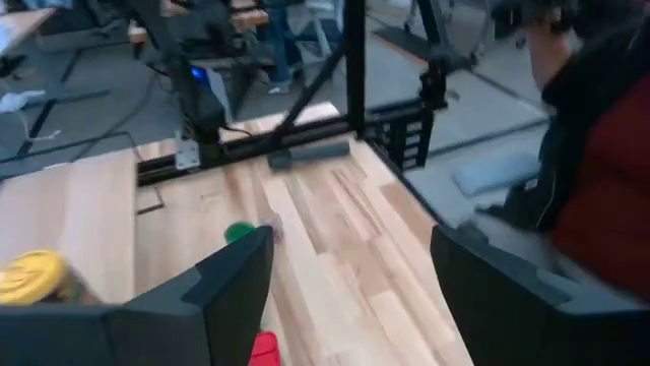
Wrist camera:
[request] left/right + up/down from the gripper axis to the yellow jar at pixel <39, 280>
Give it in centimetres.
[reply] The gripper should go 23.7 cm to the left and 10.1 cm down.
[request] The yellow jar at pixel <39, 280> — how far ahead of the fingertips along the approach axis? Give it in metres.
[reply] Looks like 0.118 m.
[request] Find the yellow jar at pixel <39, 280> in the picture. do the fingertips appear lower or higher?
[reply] The fingertips are higher in the picture.
